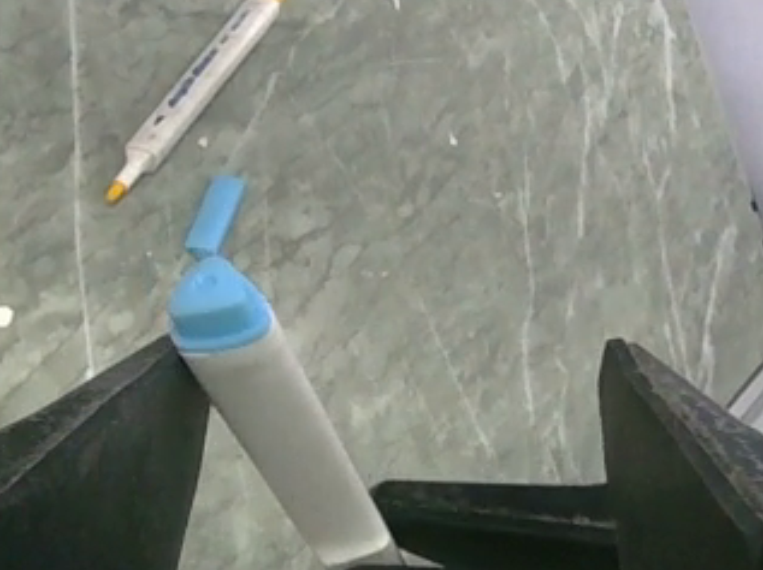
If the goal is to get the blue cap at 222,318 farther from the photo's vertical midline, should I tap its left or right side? right
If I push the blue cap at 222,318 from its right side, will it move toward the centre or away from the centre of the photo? away from the centre
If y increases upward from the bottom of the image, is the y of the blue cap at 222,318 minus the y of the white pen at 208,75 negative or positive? negative
